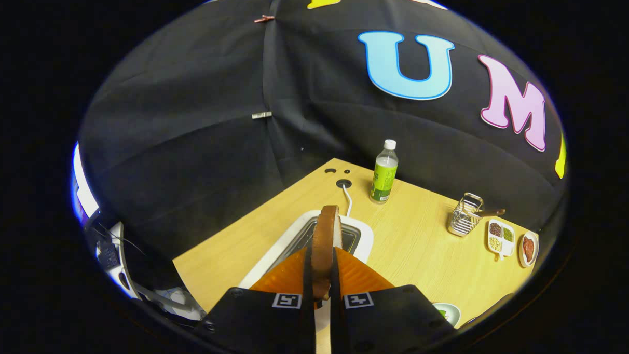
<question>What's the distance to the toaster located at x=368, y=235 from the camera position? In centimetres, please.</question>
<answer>Approx. 21.4 cm</answer>
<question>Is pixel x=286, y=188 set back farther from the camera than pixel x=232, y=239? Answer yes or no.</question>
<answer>Yes</answer>
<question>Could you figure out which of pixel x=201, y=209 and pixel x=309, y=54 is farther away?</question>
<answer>Pixel x=201, y=209</answer>
